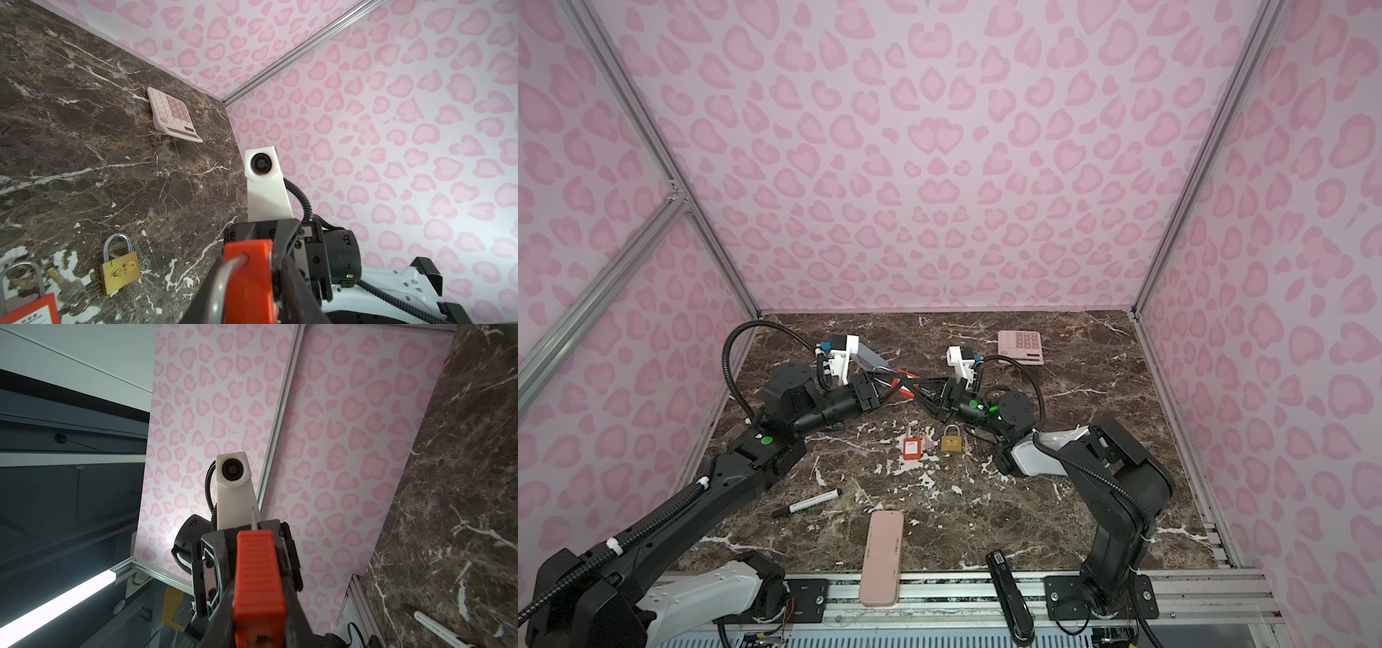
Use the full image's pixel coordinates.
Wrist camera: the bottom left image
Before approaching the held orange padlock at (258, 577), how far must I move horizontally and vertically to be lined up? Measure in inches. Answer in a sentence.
The planar move that aligns the end effector with the held orange padlock at (258, 577) is 0.0 inches to the right and 0.8 inches up.
